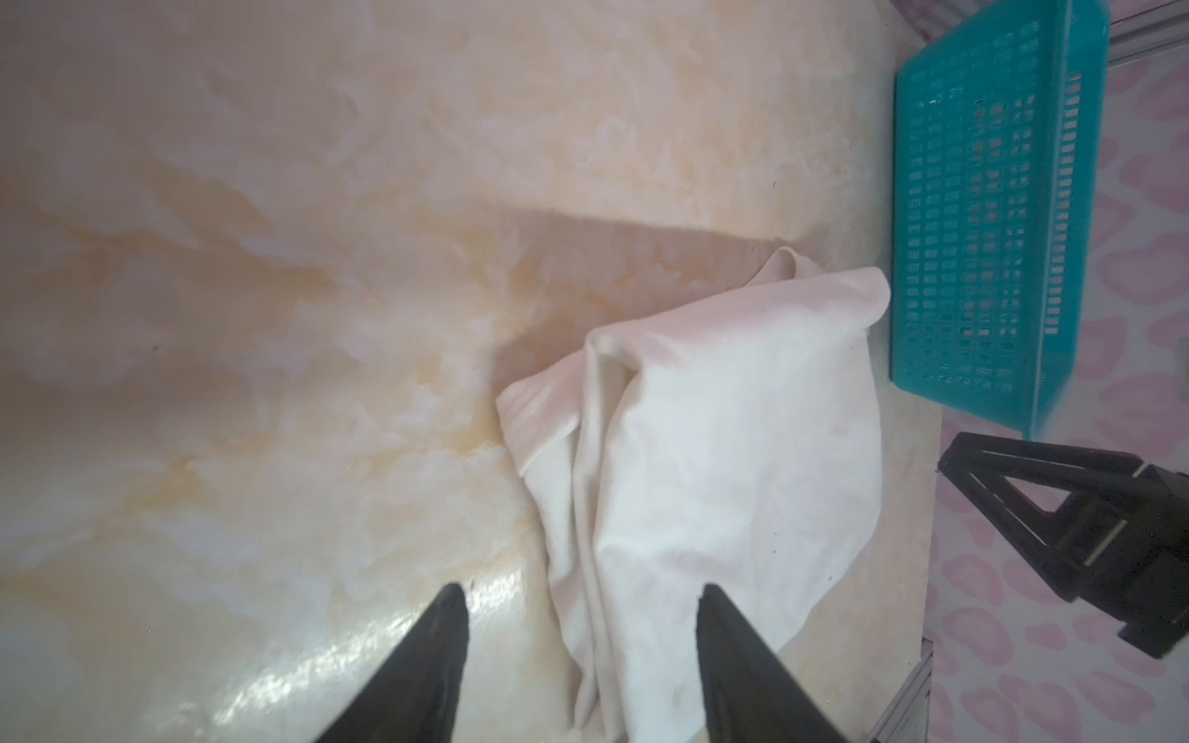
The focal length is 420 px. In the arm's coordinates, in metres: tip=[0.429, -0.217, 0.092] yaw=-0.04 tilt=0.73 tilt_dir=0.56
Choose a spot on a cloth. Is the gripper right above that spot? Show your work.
Cloth: at (691, 439)
Spot straight below the gripper: (452, 499)
Offset right in the picture ≈ 0.093 m
Offset up in the picture ≈ 0.016 m
Picture right, in the arm's axes = (cos(yaw), sin(yaw)) = (cos(-0.04), sin(-0.04)) = (0.999, -0.040)
Picture up, in the arm's axes = (-sin(yaw), cos(yaw)) = (0.040, 0.999)
Move = offset right · picture right + offset up · picture up = 0.093 · (0.999, -0.040) + 0.016 · (0.040, 0.999) = (0.094, 0.012) m
Goal = tip + move = (0.429, -0.217) + (0.094, 0.012) = (0.523, -0.205) m
Distance to move = √(0.094² + 0.012²) = 0.095 m
Lined up (within 0.02 m)? 0.095 ≥ 0.02, so no
